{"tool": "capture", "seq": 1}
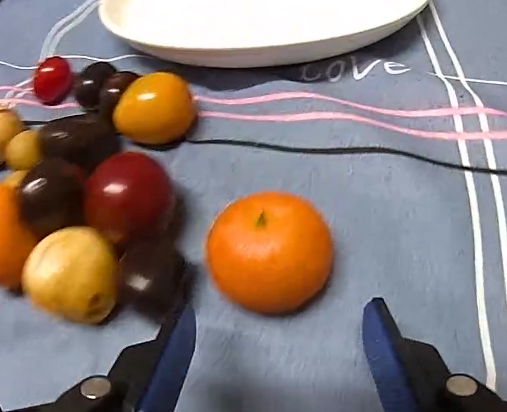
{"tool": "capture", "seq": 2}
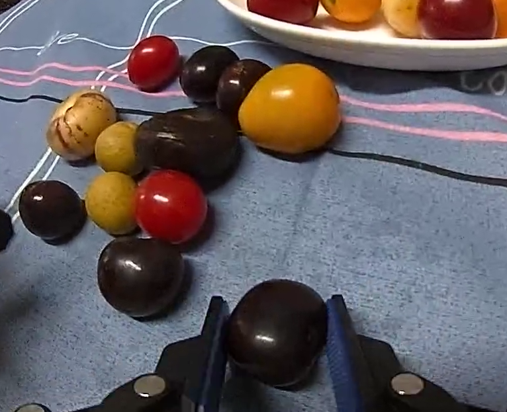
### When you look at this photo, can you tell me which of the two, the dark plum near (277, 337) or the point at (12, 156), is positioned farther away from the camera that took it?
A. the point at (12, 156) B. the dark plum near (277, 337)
A.

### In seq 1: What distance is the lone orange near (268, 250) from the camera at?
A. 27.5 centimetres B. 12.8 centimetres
B.

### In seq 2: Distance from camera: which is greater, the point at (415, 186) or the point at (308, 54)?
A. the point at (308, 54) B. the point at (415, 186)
A.

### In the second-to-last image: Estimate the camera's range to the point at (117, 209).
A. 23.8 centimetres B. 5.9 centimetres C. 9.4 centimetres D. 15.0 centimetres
D.

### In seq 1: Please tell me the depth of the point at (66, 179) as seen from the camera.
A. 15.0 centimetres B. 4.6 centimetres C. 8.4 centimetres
A.

